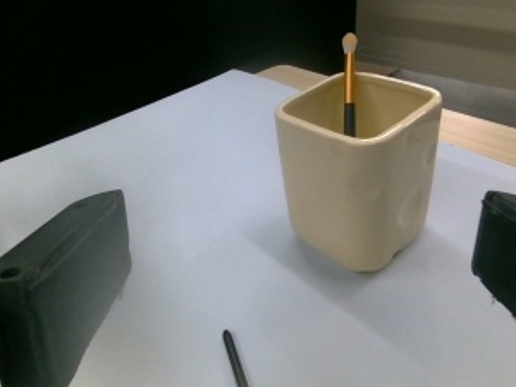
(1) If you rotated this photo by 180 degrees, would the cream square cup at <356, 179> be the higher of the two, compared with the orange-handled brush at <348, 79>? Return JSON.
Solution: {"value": "yes"}
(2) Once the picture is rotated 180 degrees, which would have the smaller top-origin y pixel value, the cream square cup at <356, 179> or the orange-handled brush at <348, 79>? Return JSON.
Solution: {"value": "the cream square cup"}
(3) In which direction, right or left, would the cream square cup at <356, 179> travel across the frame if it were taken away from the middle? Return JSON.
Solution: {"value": "right"}
